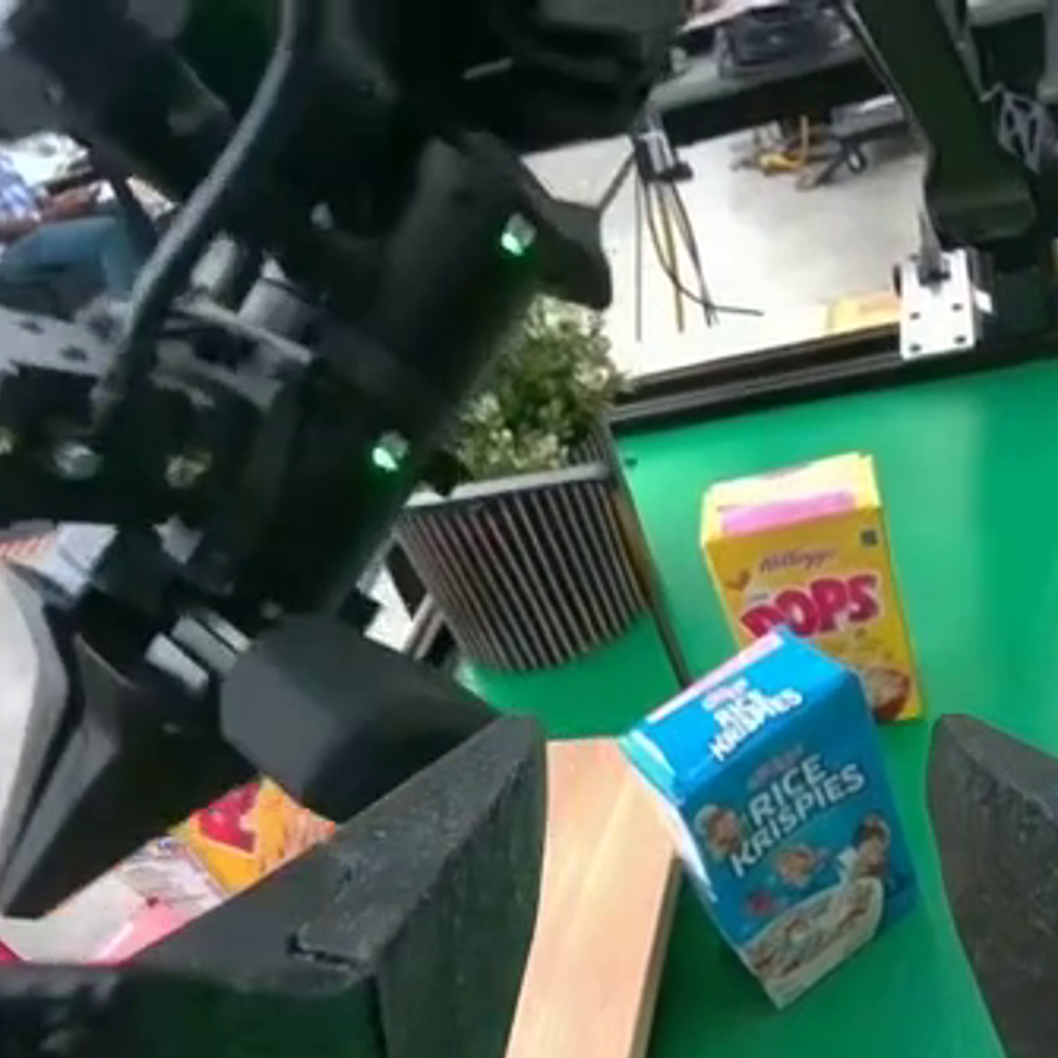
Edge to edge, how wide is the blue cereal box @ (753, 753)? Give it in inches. Probably around 3.0 in.
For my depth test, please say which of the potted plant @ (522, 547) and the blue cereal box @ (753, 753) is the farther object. The potted plant, it's more distant.
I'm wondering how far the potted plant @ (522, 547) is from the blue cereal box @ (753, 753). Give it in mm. The distance is about 245 mm.
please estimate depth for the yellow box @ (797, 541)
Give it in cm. Close to 41.2 cm.
